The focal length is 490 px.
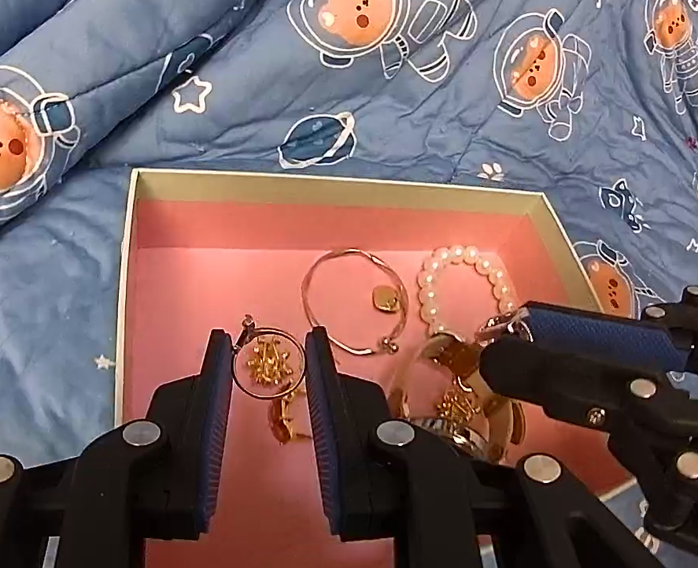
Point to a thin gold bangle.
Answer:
[352, 302]

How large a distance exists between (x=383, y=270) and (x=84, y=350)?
141mm

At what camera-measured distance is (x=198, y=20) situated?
194 millimetres

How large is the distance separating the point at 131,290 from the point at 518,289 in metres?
0.20

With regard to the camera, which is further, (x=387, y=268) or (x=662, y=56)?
(x=662, y=56)

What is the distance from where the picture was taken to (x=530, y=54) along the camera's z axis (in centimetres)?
28.8

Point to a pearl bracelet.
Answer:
[466, 287]

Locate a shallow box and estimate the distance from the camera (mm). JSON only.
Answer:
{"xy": [147, 287], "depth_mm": 190}

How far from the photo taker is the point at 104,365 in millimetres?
161

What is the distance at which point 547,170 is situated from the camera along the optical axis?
333mm

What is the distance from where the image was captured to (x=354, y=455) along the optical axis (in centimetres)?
8.2

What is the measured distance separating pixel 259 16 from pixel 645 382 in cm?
24.9

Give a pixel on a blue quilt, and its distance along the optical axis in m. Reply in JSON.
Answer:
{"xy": [37, 66], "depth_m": 0.153}

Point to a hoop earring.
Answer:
(269, 365)

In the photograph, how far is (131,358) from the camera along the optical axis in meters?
0.16

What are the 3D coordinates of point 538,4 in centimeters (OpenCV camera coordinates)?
(13.6, -18.0, 26.9)

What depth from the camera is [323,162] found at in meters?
0.26

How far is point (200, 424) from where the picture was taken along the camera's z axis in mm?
85

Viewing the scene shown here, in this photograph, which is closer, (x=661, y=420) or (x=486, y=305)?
(x=661, y=420)

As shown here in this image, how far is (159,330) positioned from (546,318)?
0.14 m

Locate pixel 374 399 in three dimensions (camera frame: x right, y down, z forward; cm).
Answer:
(0.6, 2.4, 9.8)

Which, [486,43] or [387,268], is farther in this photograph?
[486,43]
